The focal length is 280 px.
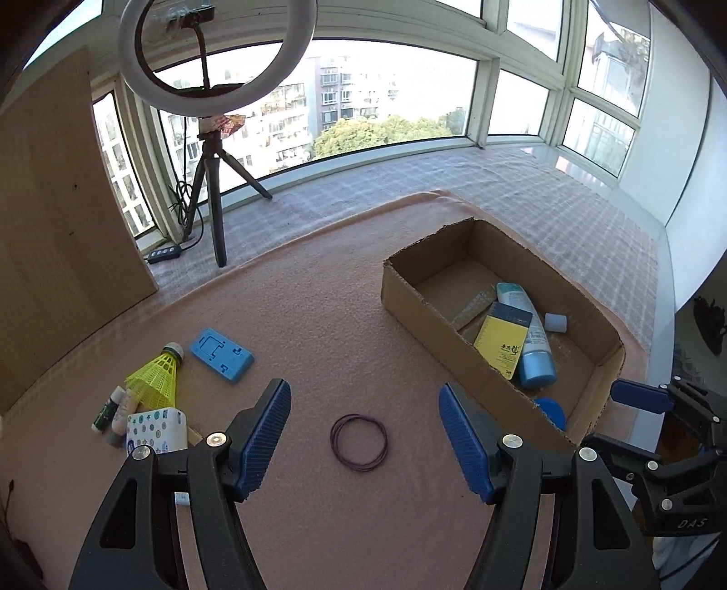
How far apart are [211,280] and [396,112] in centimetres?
59.4

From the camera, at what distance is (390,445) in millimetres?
224

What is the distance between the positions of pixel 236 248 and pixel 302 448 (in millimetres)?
312

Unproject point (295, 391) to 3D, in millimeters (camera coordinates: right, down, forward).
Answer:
(-67, 78, 255)

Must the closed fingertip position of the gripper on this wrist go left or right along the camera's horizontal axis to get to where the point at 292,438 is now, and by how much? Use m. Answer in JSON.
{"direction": "left", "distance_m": 0.065}

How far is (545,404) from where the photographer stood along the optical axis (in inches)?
8.70

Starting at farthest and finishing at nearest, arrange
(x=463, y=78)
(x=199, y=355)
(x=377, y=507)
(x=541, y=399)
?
(x=463, y=78), (x=199, y=355), (x=541, y=399), (x=377, y=507)

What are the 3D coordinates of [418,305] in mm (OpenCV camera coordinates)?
(49, -4, 252)

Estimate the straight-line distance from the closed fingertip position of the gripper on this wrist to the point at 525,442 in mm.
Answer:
79

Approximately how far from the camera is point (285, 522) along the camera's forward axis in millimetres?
176

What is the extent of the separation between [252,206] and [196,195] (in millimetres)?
126

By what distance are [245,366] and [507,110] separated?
1225 millimetres

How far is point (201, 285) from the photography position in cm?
33.3

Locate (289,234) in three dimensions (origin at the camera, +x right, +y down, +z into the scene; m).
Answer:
(-0.117, -0.116, 0.410)

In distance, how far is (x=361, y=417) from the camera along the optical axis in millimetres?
238

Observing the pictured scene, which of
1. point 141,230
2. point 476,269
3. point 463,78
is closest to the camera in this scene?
point 476,269

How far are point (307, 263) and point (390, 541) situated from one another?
1.096 ft

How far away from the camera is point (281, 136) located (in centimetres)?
47.1

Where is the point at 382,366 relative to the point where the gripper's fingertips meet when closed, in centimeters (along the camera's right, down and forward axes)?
(1.7, 2.2, 14.4)

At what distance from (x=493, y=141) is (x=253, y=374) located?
1055 mm

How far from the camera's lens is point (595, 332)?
251mm

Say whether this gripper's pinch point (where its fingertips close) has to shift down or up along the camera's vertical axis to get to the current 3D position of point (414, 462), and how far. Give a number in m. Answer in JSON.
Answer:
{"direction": "down", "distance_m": 0.097}

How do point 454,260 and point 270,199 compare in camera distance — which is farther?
point 270,199

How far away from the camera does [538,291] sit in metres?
0.306

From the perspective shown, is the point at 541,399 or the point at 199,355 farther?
the point at 199,355

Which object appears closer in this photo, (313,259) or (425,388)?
(425,388)

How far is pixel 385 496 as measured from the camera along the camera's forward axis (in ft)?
0.640
